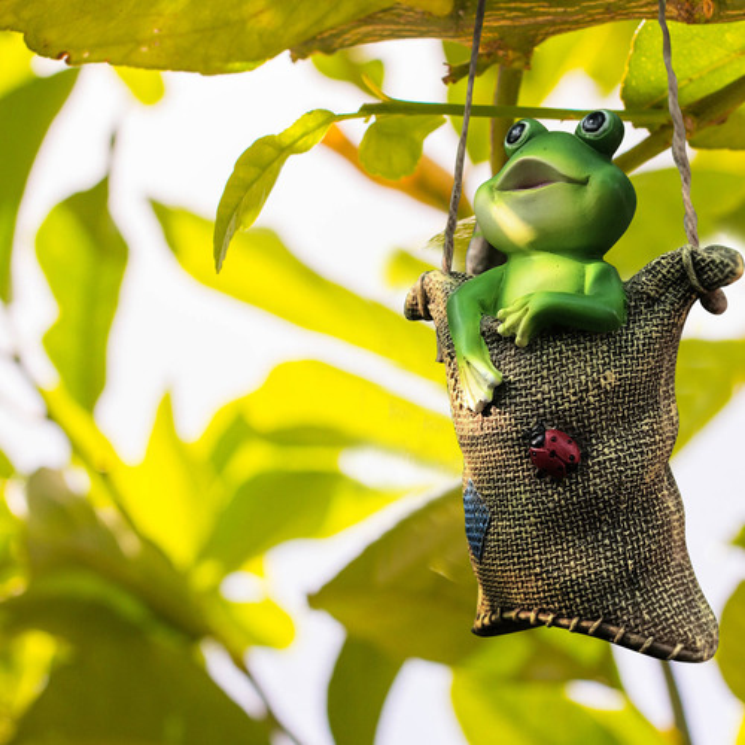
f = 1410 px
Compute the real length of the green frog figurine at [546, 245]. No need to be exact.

close to 0.05 metres

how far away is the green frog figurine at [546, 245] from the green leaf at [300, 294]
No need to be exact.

roughly 0.17 metres

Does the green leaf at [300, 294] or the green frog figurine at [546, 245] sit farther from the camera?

It's the green leaf.

